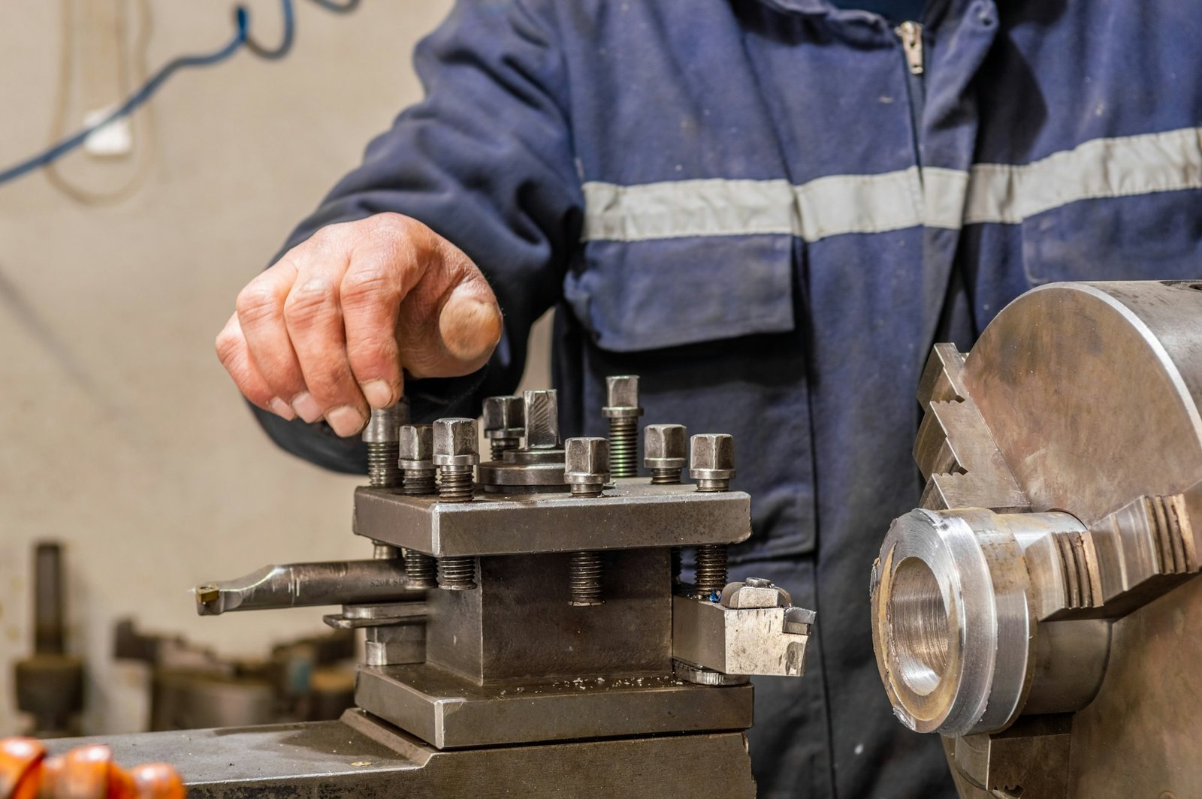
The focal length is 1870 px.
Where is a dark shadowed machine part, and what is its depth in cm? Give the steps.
Pixel: (49, 655)
Endpoints: (47, 542), (52, 737)
Apparent size = √((52 − 47)² + (737 − 542)²) = 195 px
Actual size ≈ 15.6 cm
Distance from the camera = focal length × actual size ÷ apparent size = 1870 × 15.6 ÷ 195 = 149.6 cm
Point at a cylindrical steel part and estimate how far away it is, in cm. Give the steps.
Pixel: (961, 616)
Endpoints: (946, 734), (973, 508)
Apparent size = √((973 − 946)² + (734 − 508)²) = 228 px
Actual size ≈ 7.9 cm
Distance from the camera = focal length × actual size ÷ apparent size = 1870 × 7.9 ÷ 228 = 64.8 cm
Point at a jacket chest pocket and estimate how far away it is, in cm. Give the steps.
Pixel: (682, 290)
Endpoints: (566, 300), (792, 282)
Apparent size = √((792 − 566)² + (300 − 282)²) = 227 px
Actual size ≈ 12.4 cm
Distance from the camera = focal length × actual size ÷ apparent size = 1870 × 12.4 ÷ 227 = 102.1 cm
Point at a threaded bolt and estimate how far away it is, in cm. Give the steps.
Pixel: (586, 486)
Endpoints: (584, 606), (587, 438)
Apparent size = √((587 − 584)² + (606 − 438)²) = 168 px
Actual size ≈ 6.3 cm
Distance from the camera = focal length × actual size ÷ apparent size = 1870 × 6.3 ÷ 168 = 70.1 cm
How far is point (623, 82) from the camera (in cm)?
105.6
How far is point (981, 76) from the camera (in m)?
1.045
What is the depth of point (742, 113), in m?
1.038
